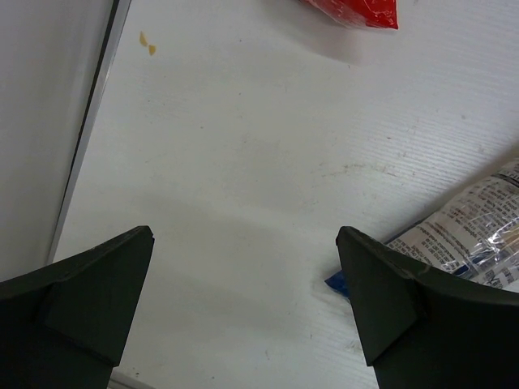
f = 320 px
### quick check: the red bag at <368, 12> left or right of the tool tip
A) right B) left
A) right

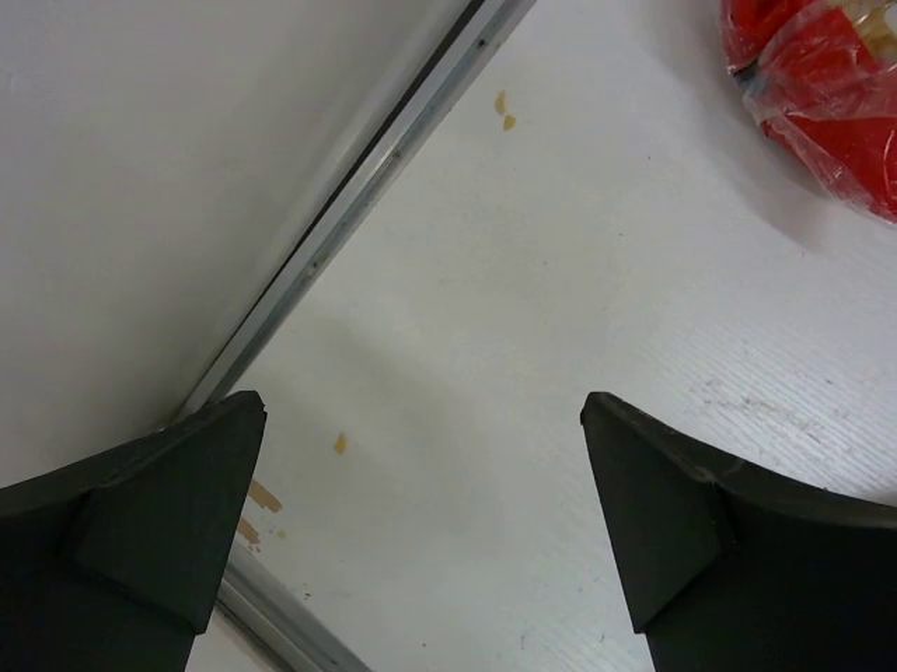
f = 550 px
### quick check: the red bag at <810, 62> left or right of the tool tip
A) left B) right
B) right

